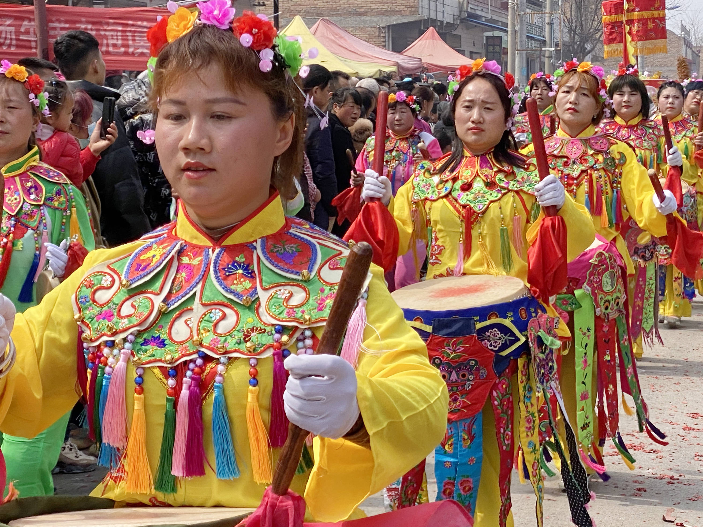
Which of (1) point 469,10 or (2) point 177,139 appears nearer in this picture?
(2) point 177,139

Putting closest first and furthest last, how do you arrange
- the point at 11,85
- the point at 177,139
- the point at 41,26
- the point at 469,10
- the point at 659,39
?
the point at 177,139, the point at 11,85, the point at 41,26, the point at 659,39, the point at 469,10

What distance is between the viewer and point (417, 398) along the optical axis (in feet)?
5.58

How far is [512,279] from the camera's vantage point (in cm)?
370

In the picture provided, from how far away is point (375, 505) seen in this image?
4.41m

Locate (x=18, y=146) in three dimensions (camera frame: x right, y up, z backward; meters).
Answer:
(-1.43, 0.50, -4.01)

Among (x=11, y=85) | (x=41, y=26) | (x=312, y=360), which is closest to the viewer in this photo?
(x=312, y=360)

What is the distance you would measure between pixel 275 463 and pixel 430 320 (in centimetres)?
159

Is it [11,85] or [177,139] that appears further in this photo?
[11,85]

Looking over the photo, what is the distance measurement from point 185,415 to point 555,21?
1921 inches

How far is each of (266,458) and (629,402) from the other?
18.8 ft

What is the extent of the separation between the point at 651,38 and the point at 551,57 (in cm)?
2491

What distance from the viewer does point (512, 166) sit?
4051mm

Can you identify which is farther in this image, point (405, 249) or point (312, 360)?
point (405, 249)

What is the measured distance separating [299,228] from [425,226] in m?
2.11

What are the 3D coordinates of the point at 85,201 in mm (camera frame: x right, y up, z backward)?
(-1230, 288, -4332)

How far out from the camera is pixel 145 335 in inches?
74.9

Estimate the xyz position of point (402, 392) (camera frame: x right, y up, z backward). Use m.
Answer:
(0.09, -0.23, -1.68)

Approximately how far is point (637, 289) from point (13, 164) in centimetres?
447

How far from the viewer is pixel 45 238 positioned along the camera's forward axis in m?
3.96

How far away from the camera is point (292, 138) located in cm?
211

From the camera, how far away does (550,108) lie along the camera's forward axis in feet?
25.0

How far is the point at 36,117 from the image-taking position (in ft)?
13.5
